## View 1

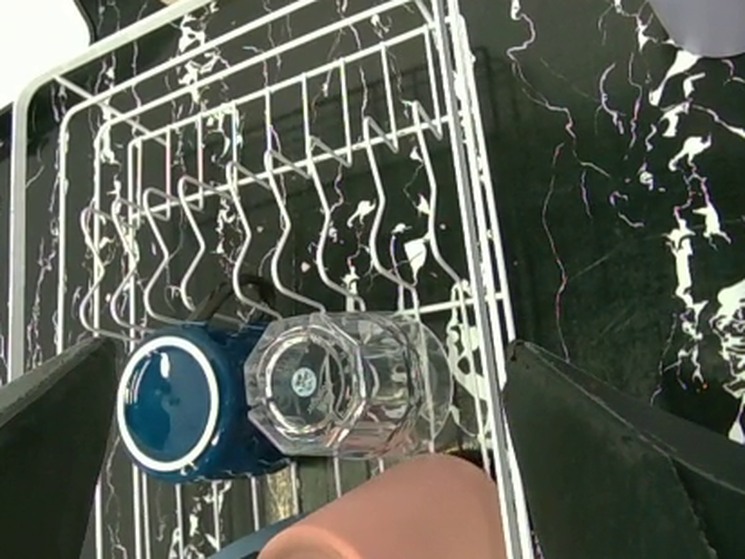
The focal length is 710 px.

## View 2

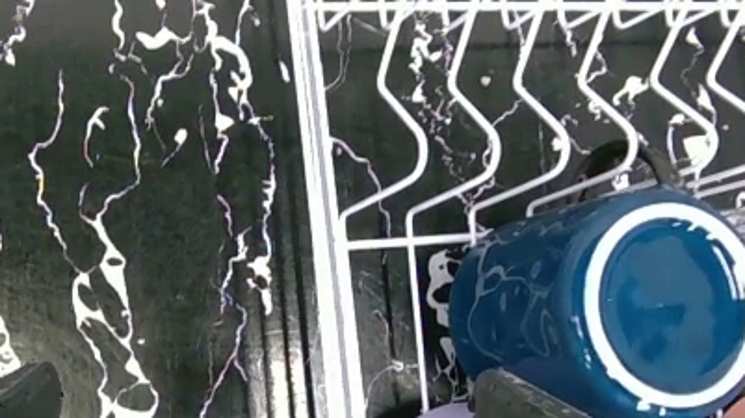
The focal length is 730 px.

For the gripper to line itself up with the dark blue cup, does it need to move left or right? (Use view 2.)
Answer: right
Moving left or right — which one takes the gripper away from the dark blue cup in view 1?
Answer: right
